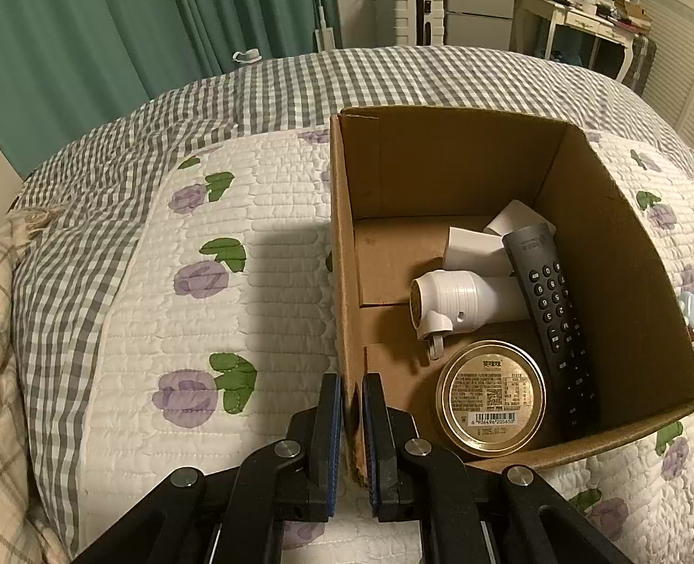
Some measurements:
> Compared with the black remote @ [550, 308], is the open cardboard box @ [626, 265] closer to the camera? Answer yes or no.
yes
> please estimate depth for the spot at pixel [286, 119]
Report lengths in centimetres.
The spot at pixel [286, 119] sits 37 cm from the camera.
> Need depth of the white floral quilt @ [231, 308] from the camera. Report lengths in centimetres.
Along the camera's viewing axis, the white floral quilt @ [231, 308] is 23 cm out.
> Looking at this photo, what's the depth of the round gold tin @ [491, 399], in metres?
From the lens, the round gold tin @ [491, 399] is about 0.17 m away.
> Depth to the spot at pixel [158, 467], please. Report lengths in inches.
The z-distance from the camera to the spot at pixel [158, 467] is 6 in.
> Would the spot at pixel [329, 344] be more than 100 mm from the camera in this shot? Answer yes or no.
yes
